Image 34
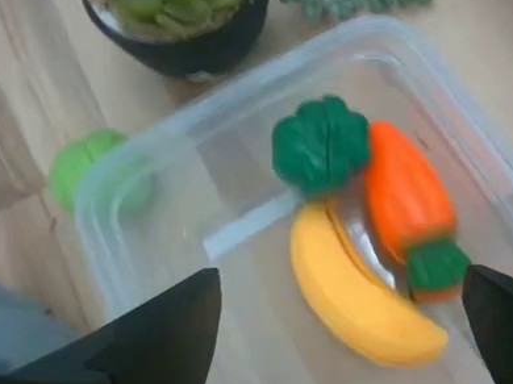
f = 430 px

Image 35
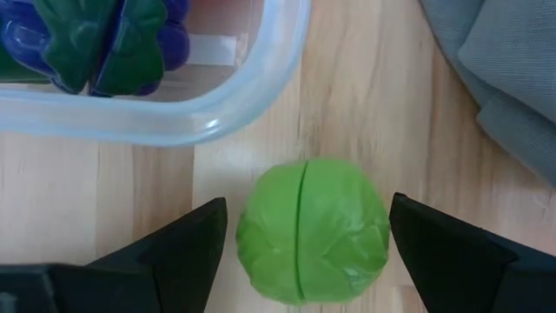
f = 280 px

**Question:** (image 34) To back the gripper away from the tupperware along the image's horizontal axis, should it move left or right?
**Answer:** Left

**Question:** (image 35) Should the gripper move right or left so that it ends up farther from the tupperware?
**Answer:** Right

